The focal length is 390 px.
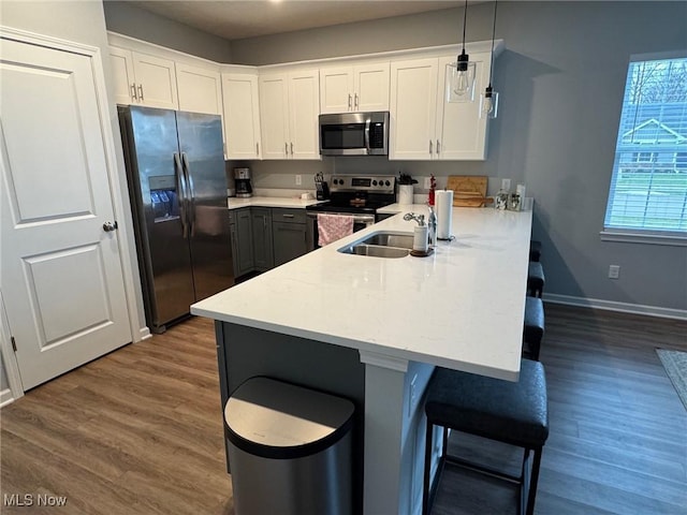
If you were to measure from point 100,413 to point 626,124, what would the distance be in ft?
14.6

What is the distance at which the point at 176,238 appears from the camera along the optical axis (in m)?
3.30

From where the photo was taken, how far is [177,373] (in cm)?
264

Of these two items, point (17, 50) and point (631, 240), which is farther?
point (631, 240)

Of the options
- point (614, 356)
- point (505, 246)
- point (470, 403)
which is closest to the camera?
point (470, 403)

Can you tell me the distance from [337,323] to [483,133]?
9.61ft

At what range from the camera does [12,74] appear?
7.34ft

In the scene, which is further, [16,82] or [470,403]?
[16,82]

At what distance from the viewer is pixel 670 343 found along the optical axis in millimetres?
2951

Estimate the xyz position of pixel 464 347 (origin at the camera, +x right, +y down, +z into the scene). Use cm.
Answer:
(33, 25, 108)

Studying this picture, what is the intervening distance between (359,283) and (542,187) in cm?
282

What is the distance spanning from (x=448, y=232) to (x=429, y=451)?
129cm

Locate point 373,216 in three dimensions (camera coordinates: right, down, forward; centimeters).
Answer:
(28, -39, 368)

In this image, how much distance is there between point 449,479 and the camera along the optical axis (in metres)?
1.77

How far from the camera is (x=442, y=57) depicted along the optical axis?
3484 millimetres

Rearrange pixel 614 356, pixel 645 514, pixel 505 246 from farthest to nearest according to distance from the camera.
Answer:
pixel 614 356 > pixel 505 246 > pixel 645 514

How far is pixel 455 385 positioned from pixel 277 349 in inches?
25.9

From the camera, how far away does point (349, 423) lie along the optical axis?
1226 millimetres

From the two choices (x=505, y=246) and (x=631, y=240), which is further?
(x=631, y=240)

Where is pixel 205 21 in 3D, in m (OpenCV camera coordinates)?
(-1.41, -2.42, 4.01)

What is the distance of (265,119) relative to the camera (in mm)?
4379

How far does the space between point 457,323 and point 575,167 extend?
3.02m

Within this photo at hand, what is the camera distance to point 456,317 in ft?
4.19
